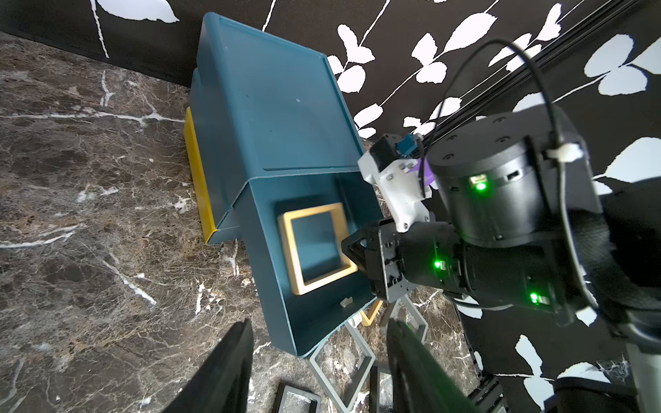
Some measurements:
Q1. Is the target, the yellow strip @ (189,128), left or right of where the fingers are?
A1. Left

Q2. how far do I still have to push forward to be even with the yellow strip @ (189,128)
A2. 320 millimeters

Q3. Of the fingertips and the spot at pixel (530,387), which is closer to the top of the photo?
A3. The fingertips

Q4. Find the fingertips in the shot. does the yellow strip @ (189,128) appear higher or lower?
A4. Higher

